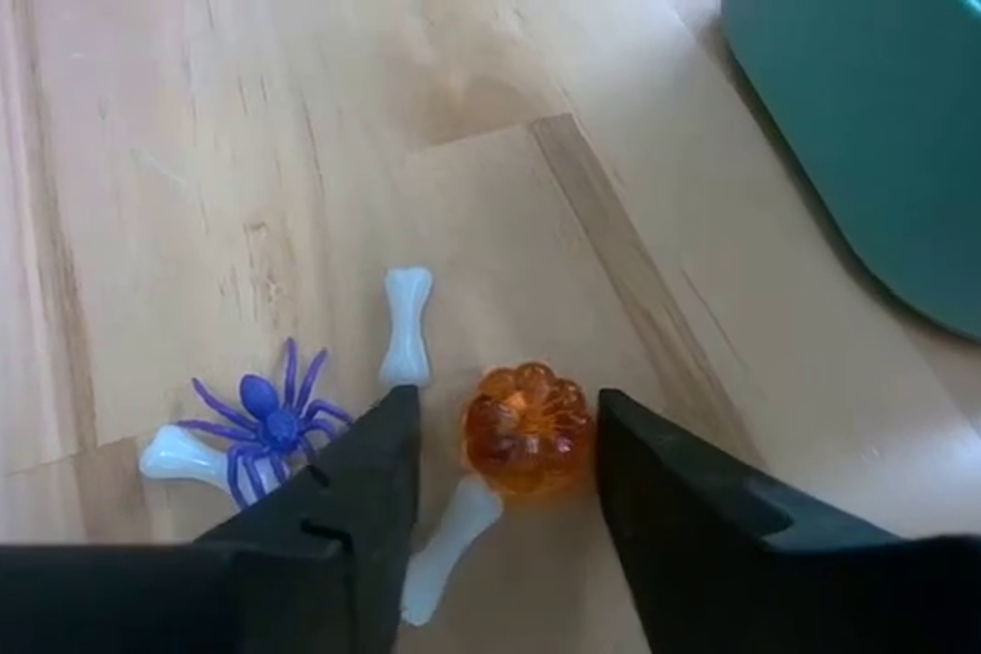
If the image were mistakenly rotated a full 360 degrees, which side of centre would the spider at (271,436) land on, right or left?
left

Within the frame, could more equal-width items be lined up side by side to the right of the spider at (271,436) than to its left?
yes

